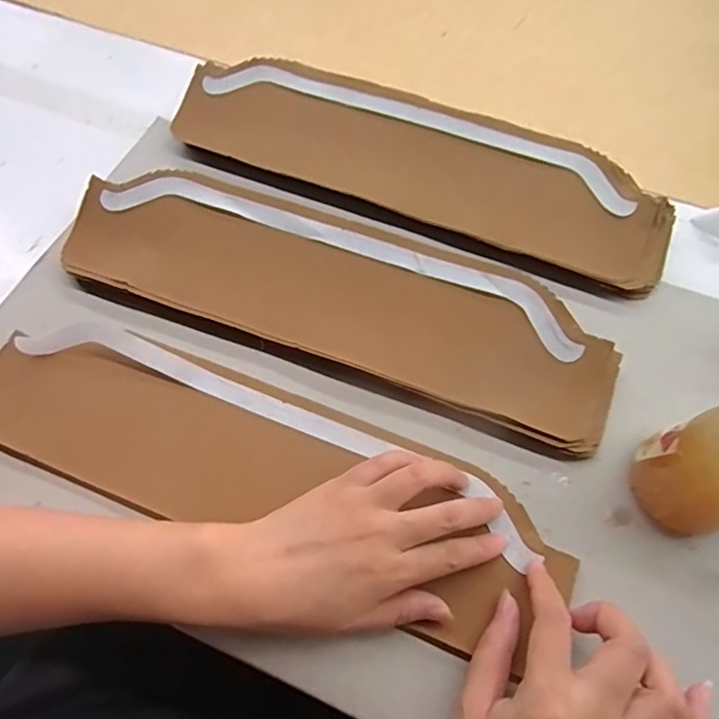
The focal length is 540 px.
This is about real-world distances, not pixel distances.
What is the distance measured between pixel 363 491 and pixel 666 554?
0.654ft

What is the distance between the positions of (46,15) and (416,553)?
0.643 m

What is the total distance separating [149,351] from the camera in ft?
1.299

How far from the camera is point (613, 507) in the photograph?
356 millimetres

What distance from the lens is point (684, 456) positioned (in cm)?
31.2

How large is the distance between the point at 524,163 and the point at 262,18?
34.0 cm

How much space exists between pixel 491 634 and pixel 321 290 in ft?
0.838

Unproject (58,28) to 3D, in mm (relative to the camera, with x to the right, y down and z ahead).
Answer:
(-308, -339, 552)

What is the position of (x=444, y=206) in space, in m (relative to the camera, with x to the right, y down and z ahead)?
(0.072, -0.130, 0.459)

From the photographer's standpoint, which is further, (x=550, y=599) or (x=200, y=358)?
(x=200, y=358)

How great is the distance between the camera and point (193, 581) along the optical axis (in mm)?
280

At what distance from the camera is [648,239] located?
417 mm

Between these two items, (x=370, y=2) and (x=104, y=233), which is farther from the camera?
(x=370, y=2)

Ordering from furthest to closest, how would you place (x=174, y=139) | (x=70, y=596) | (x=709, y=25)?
(x=709, y=25), (x=174, y=139), (x=70, y=596)

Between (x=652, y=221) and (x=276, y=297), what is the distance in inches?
11.65

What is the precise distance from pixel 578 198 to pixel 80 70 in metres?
0.489

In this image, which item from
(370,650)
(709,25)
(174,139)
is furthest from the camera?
(709,25)

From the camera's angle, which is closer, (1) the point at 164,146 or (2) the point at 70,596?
(2) the point at 70,596

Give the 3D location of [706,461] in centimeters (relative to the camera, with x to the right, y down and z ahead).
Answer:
(19.2, 5.6, 29.9)

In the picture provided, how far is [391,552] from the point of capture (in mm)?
297

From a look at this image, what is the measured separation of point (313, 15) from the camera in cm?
57.9

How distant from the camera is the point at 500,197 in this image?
448 mm

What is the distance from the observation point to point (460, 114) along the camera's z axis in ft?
1.546
